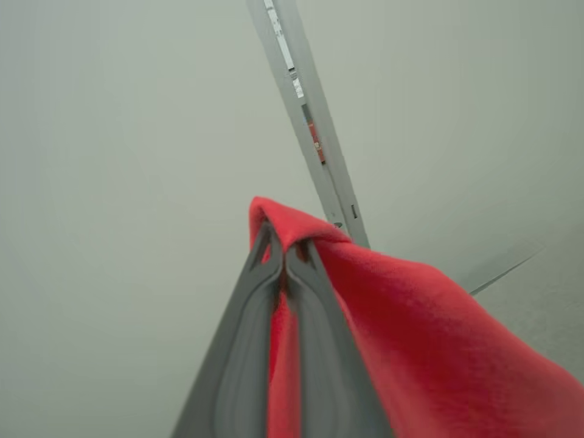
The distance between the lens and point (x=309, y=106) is 579 millimetres.
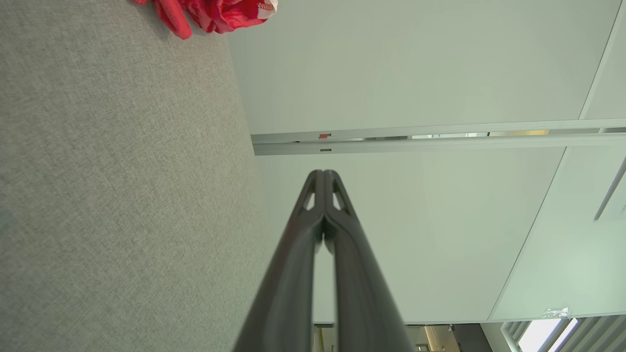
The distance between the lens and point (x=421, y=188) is 845 millimetres.
